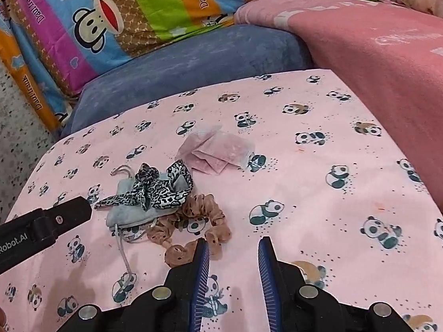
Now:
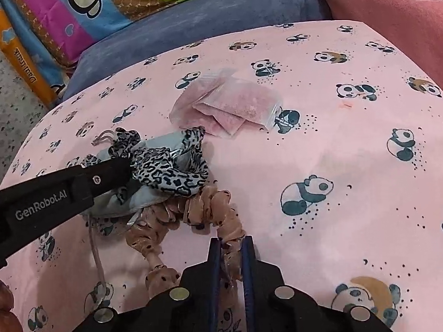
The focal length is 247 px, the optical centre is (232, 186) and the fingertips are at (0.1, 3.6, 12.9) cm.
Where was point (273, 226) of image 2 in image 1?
[243, 231]
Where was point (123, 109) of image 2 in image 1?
[134, 148]
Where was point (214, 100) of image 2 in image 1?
[207, 148]
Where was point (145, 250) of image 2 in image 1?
[162, 239]
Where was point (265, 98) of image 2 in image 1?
[242, 146]
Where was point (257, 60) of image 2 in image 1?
[239, 112]
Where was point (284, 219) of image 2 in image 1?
[251, 227]
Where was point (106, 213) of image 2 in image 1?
[128, 223]
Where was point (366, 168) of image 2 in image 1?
[308, 194]
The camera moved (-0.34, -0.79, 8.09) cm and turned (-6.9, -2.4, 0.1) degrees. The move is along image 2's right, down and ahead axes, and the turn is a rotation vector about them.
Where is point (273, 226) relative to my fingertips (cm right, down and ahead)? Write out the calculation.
Same point in image 1: (243, 231)
Lens distortion: small
Without the rotation = (243, 231) rotated by (6.9, 2.4, -0.1) degrees = (253, 201)
Disparity in y = 201 - 226 = -25 px
Pixels from centre = 201 - 186 = 15 px
Depth = (focal length * move down - pixels from centre * move ahead) / disparity = (247 * (-0.79) - 15 * 8.09) / (-25) = (-195.13 - 121.35) / (-25) = -316.48 / (-25) = 12.7 cm
Right of the camera = (x - centre x) * depth / focal length = (273 - 232) * 12.7 / 247 = 2.1 cm
Down from the camera = (y - centre y) * depth / focal length = (226 - 186) * 12.7 / 247 = 2.1 cm
From the fingertips = (right, down, depth) - fingertips = (2.1, 2.1, 12.7) - (0.1, 3.6, 12.9) = (2.0, -1.5, -0.2) cm
Would the fingertips close on that exact spot? maybe
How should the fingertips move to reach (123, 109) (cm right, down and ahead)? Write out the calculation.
Same point in image 1: (134, 148)
Lens distortion: too large to triangulate
Estimated depth ≈ 26.0 cm
Right of the camera ≈ -12.9 cm
Down from the camera ≈ -9.0 cm
From the fingertips = (right, down, depth) - fingertips = (-12.9, -9.0, 26.0) - (0.1, 3.6, 12.9) = (-13.0, -12.6, 13.1) cm
Would the fingertips close on that exact spot? no
